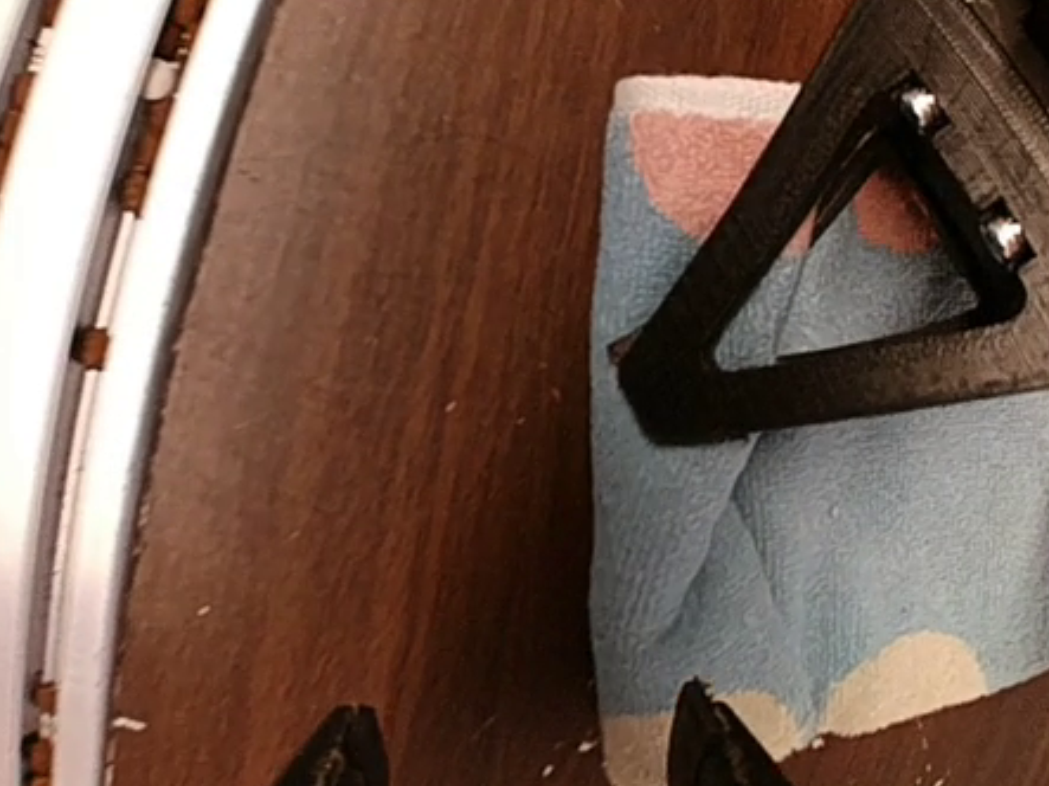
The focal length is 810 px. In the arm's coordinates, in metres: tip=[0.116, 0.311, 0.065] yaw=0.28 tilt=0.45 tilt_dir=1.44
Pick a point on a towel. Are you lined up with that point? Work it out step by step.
Towel: at (867, 574)
Spot straight below the gripper: (476, 603)
Error right in the picture ≈ 0.076 m
Error up in the picture ≈ 0.001 m
Picture right, in the arm's axes = (cos(yaw), sin(yaw)) = (cos(0.28), sin(0.28)) = (0.961, 0.276)
Picture up, in the arm's axes = (-sin(yaw), cos(yaw)) = (-0.276, 0.961)
Move = error right × picture right + error up × picture up = 0.076 × (0.961, 0.276) + 0.001 × (-0.276, 0.961) = (0.073, 0.022) m
Target = tip + move = (0.116, 0.311) + (0.073, 0.022) = (0.189, 0.333) m
Length of the move = √(0.073² + 0.022²) = 0.076 m
Lined up (within 0.02 m)? 0.076 ≥ 0.02, so no
